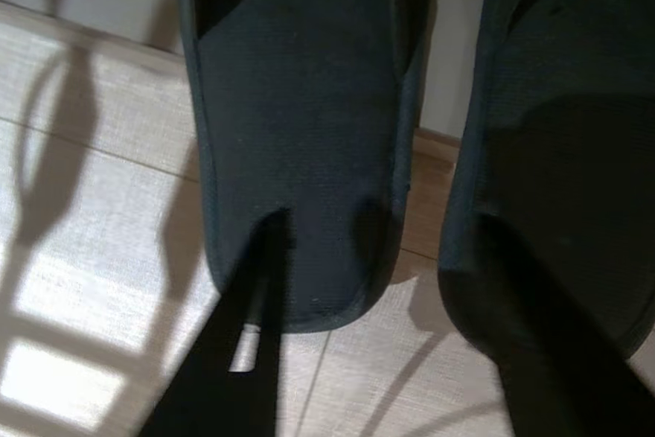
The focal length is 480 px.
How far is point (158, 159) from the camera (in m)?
0.274
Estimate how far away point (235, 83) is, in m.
0.177
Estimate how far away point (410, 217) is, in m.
0.262
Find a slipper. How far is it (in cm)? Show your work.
Location: (303, 44)
Endpoints: (199, 152), (410, 152)
Apparent size = 410 - 199 = 211 px
True size ≈ 8.0 cm
Depth = focal length · true size / apparent size = 480 · 8.0 / 211 = 18.2 cm
